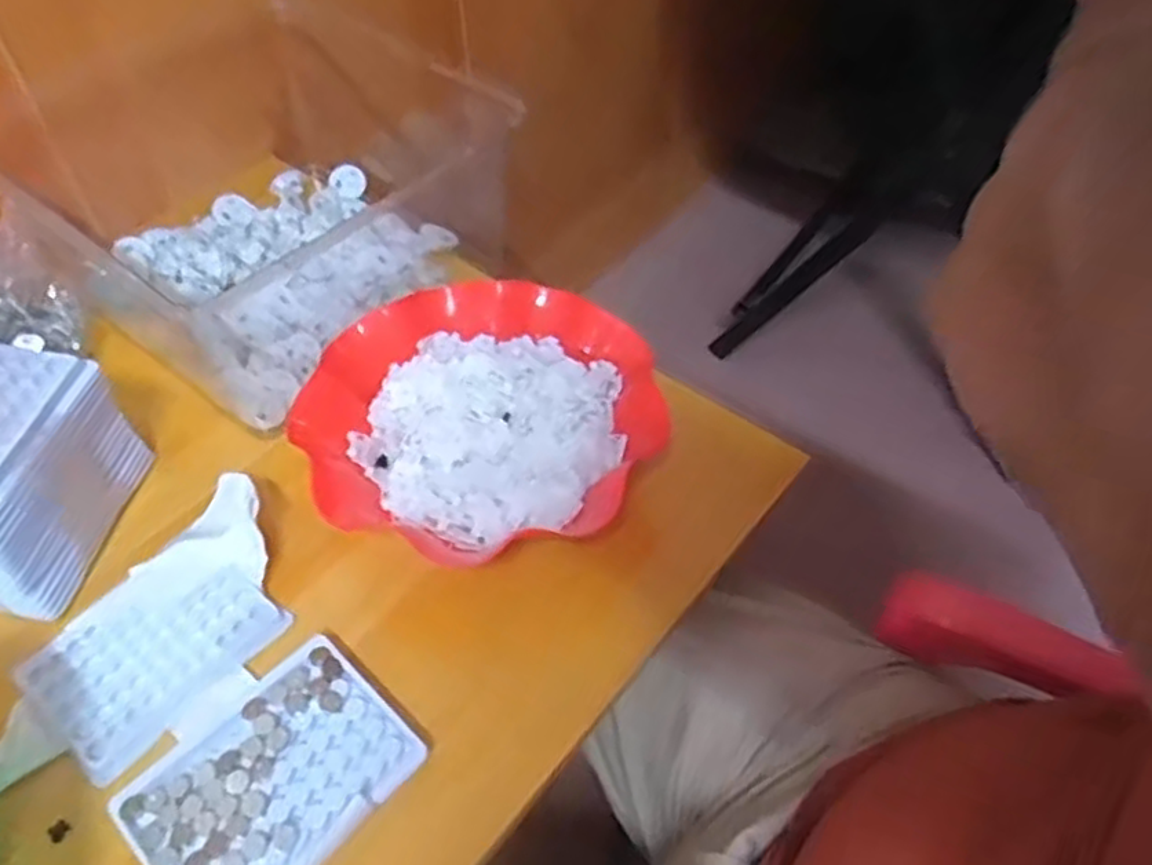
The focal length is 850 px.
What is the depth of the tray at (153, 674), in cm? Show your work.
Edge pixels: (53, 735), (243, 568)
Actual span: about 14.6 cm
Span in pixels = sqrt((243 - 53)^2 + (735 - 568)^2) = 253 px
Distance = focal length * actual span / span in pixels = 850 * 14.6 / 253 = 49.1 cm
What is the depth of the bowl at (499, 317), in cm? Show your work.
Edge pixels: (284, 427), (670, 427)
Actual span: about 25.5 cm
Span in pixels = 670 - 284 = 386 px
Distance = focal length * actual span / span in pixels = 850 * 25.5 / 386 = 56.2 cm
